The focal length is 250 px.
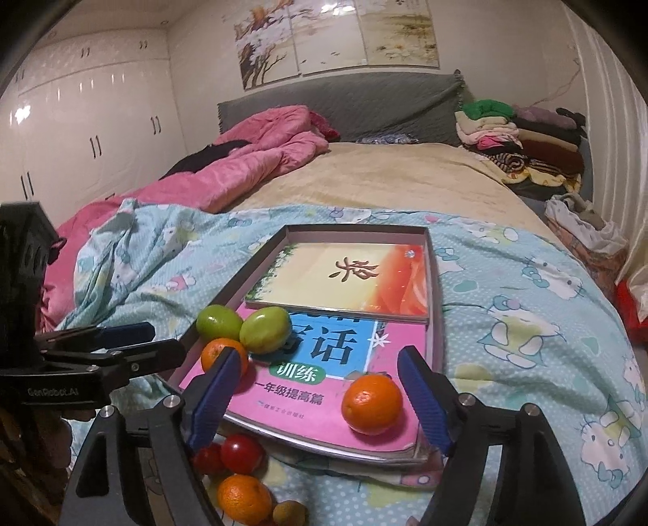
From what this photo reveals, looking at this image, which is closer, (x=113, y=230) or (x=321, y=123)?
(x=113, y=230)

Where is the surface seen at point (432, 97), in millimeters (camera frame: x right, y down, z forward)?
(813, -1367, 1309)

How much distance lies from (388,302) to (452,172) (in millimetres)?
715

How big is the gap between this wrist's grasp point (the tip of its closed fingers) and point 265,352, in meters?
0.096

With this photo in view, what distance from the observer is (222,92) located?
1785 millimetres

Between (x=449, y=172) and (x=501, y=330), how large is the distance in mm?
718

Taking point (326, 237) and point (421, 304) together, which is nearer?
point (421, 304)

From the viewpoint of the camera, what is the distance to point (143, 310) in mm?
284

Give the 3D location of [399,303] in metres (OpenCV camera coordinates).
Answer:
(0.077, 0.020, 0.237)

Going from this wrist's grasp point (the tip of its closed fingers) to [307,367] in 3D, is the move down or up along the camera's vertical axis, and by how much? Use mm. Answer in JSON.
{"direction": "down", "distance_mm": 36}

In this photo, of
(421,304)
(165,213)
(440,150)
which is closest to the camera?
(421,304)

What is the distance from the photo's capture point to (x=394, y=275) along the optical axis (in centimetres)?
27.6

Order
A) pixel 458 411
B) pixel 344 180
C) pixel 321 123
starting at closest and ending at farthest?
pixel 458 411, pixel 344 180, pixel 321 123

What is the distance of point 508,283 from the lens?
0.246 m

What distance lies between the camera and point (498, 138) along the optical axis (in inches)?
37.99

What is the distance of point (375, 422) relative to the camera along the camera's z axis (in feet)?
0.422

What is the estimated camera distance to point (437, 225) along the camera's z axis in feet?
1.228

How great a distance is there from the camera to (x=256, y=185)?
2.678 feet

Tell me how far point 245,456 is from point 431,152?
1.348m

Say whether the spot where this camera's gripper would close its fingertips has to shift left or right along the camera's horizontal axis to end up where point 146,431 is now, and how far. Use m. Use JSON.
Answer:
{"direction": "left", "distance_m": 0.059}

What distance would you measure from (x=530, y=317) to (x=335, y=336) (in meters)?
0.196

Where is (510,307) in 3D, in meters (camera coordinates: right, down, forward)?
(0.193, 0.025, 0.200)

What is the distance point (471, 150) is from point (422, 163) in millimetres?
798

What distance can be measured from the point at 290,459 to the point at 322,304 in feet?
0.510

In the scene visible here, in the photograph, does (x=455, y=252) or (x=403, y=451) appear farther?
(x=455, y=252)

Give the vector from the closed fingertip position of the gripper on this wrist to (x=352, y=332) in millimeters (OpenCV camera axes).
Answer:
(28, 9, 100)

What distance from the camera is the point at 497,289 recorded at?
23.2 cm
